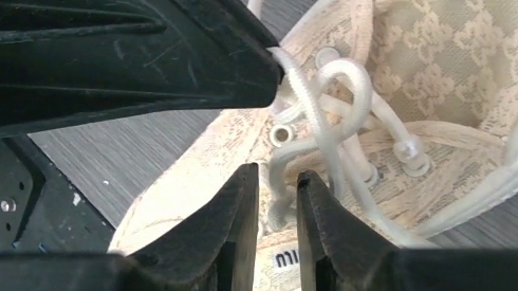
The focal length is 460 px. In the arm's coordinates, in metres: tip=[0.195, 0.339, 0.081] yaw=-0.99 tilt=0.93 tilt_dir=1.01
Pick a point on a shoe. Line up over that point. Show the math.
Shoe: pixel (457, 57)
Going straight down, the gripper lands at: (275, 179)
Offset right in the picture ≈ 0.051 m
Offset up in the picture ≈ 0.039 m
Picture right, in the arm's axes = (cos(yaw), sin(yaw)) = (cos(-0.99), sin(-0.99)) = (0.549, -0.836)
Picture up, in the arm's axes = (-sin(yaw), cos(yaw)) = (0.836, 0.549)
Move = offset right × picture right + offset up × picture up = 0.051 × (0.549, -0.836) + 0.039 × (0.836, 0.549) = (0.061, -0.021) m
Goal = tip + move = (0.195, 0.339) + (0.061, -0.021) = (0.256, 0.318) m
Length of the move = √(0.061² + (-0.021)²) = 0.065 m
Lined up before moving (within 0.02 m)? 0.065 ≥ 0.02, so no
